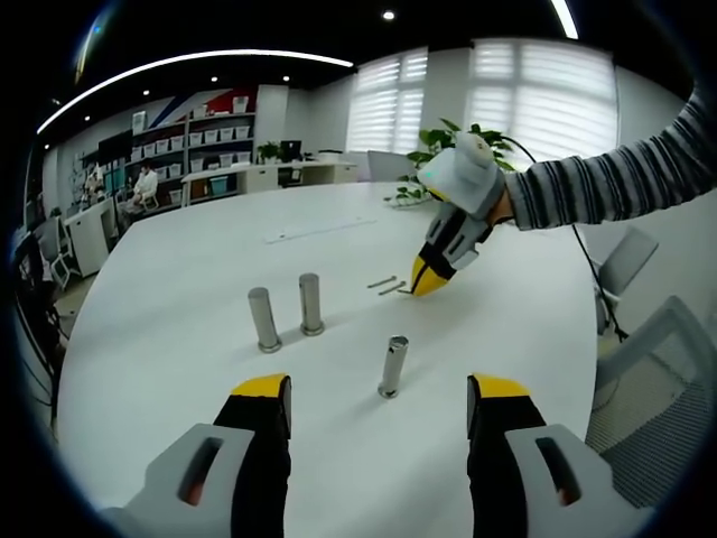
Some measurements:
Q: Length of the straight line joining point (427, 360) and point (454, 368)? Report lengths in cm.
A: 2.9
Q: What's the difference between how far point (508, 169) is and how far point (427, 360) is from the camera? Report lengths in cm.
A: 46.9
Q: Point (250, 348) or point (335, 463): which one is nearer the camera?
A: point (335, 463)
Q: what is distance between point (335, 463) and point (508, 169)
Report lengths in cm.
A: 90.9
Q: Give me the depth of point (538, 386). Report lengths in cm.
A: 18.9
